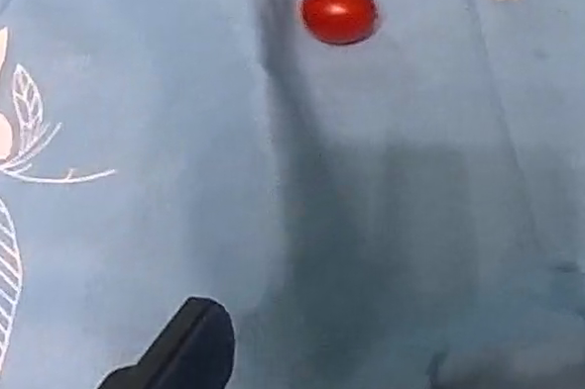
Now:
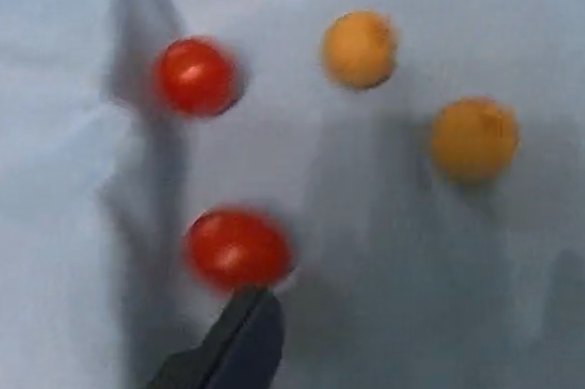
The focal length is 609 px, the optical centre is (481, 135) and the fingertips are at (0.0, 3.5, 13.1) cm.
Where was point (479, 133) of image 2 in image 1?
out of view
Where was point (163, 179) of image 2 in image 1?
out of view
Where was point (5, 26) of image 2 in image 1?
out of view
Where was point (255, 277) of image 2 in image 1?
[351, 27]
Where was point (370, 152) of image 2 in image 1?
out of view
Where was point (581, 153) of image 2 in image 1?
out of view
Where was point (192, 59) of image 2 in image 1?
out of view
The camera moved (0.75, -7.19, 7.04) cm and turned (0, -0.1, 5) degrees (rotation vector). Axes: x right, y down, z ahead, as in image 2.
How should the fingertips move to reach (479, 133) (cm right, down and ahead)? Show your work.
In image 1: out of view, so can't triangulate
Estimated depth ≈ 16.7 cm
Right of the camera = (x − centre x) × depth ÷ focal length = (479 − 481) × 16.7 ÷ 609 = -0.1 cm
Down from the camera = (y − centre y) × depth ÷ focal length = (133 − 135) × 16.7 ÷ 609 = -0.1 cm
Offset = (right, down, depth) − fingertips = (-0.1, -0.1, 16.7) − (0.0, 3.5, 13.1) = (-0.1, -3.6, 3.6) cm
Would closing now pinch that exact spot? no
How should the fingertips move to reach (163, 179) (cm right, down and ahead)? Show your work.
In image 1: out of view, so can't triangulate
Estimated depth ≈ 15.4 cm
Right of the camera ≈ -9.0 cm
Down from the camera ≈ 1.2 cm
Offset = (right, down, depth) − fingertips = (-9.0, 1.2, 15.4) − (0.0, 3.5, 13.1) = (-9.0, -2.3, 2.3) cm
Would closing now pinch that exact spot? no
